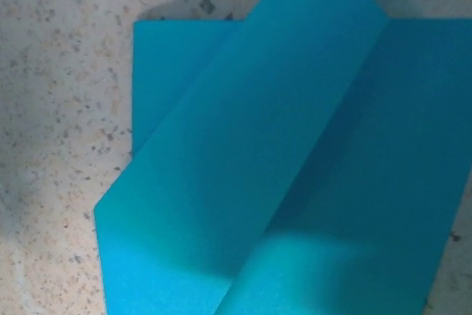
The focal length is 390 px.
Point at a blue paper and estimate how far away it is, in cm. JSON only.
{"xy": [337, 272], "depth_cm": 9.5}
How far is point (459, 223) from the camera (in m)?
0.08
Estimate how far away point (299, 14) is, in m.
0.08
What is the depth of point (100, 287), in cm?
17.3
